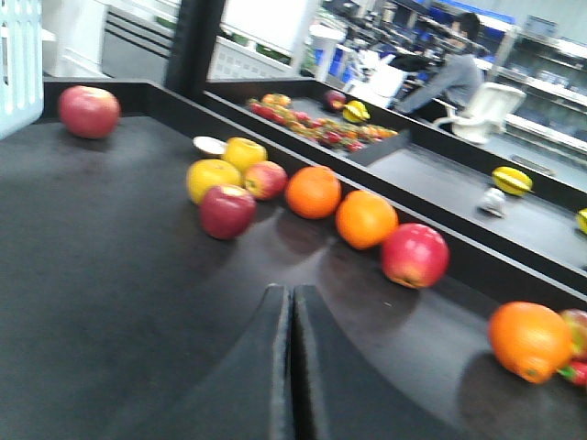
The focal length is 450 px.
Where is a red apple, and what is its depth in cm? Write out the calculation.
Position in the image: (415, 252)
Endpoints: (382, 255), (448, 255)
Apparent span = 448 - 382 = 66 px
True span ≈ 9.8 cm
Distance from the camera = focal length · true span / apparent span = 450 · 9.8 / 66 = 66.8 cm
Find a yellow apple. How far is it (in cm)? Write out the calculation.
Position in the image: (206, 173)
Endpoints: (187, 187), (232, 166)
Apparent span = √((232 - 187)² + (187 - 166)²) = 50 px
True span ≈ 8.0 cm
Distance from the camera = focal length · true span / apparent span = 450 · 8.0 / 50 = 72.0 cm
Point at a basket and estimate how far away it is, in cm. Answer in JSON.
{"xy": [21, 68], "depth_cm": 39.6}
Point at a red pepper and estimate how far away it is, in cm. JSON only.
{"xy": [575, 371], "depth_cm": 60.4}
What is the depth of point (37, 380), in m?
0.380
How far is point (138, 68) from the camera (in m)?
2.009
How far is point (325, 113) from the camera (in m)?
1.596
